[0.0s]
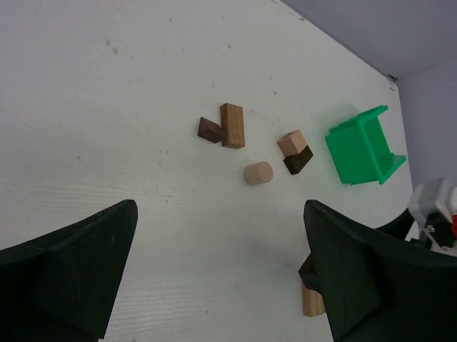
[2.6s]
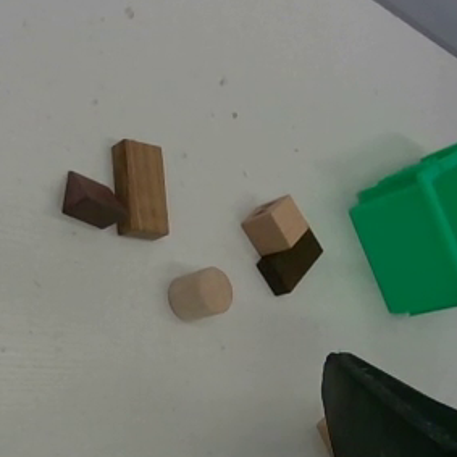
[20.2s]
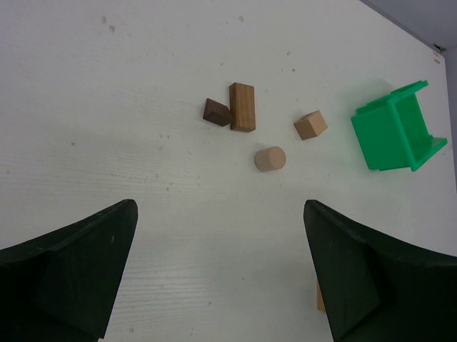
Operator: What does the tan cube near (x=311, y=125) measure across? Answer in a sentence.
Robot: I'd say 0.040 m.
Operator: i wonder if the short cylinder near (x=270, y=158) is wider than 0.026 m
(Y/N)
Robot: Y
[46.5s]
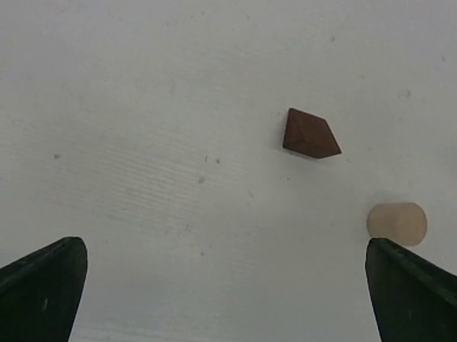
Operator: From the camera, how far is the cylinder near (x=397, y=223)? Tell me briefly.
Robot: 0.308 m or so.
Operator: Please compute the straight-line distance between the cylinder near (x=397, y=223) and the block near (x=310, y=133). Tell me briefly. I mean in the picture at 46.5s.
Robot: approx 0.083 m
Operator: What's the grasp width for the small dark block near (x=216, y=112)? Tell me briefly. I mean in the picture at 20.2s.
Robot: Around 0.034 m, I'd say.
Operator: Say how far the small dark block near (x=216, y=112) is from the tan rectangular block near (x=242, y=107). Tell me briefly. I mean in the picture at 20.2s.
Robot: Roughly 0.042 m.
